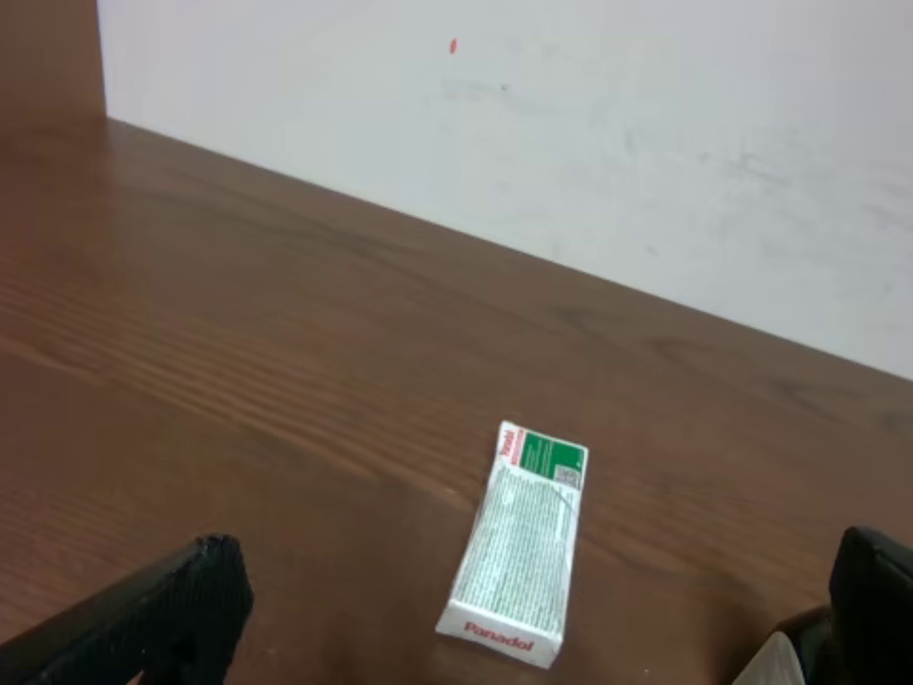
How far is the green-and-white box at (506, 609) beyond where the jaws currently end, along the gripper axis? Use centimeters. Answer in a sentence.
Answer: Only counting the approach direction, the green-and-white box at (506, 609) is forward of the fingertip plane by 10.6 cm.
